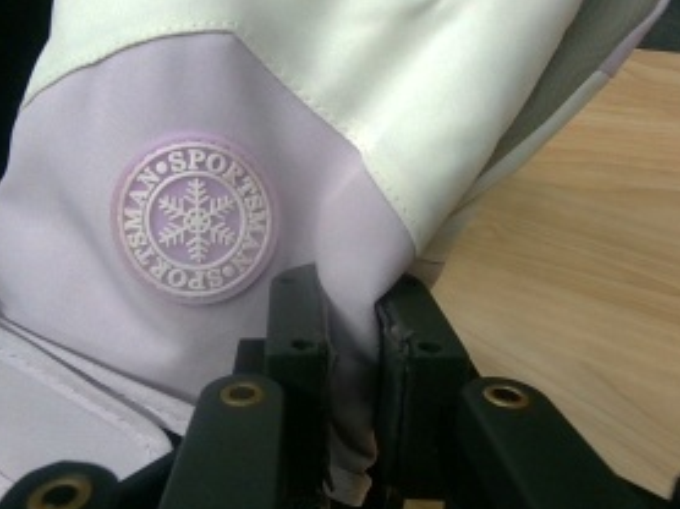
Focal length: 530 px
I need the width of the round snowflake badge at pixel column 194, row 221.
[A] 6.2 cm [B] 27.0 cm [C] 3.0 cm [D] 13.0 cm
[C]
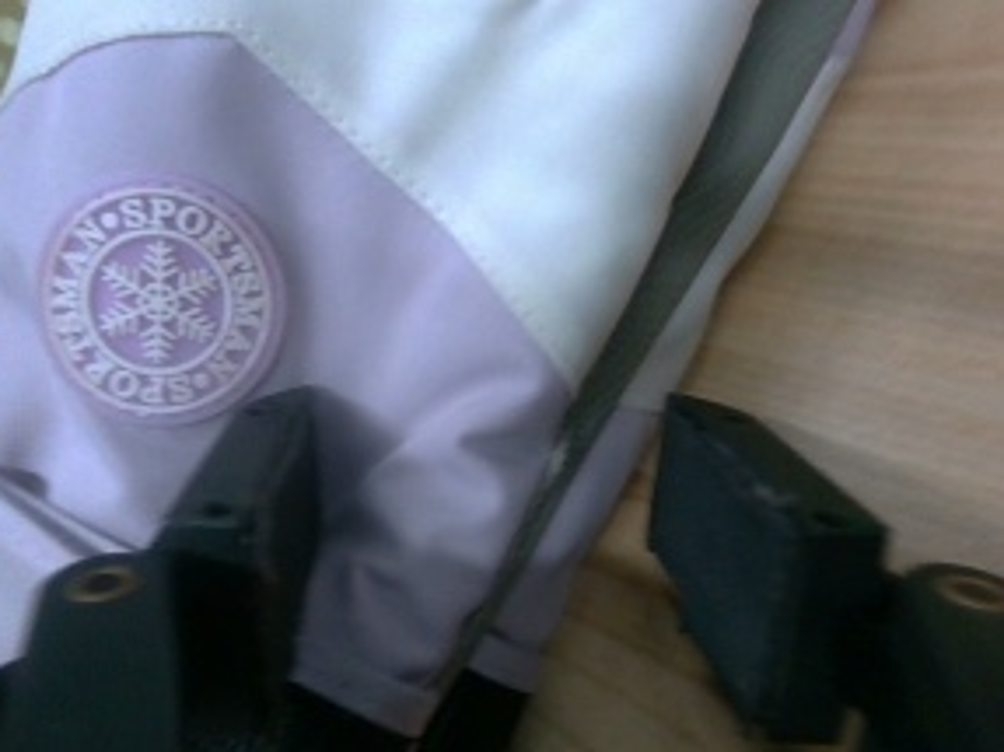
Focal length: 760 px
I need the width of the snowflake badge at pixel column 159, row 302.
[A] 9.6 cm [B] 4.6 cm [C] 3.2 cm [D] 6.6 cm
[C]
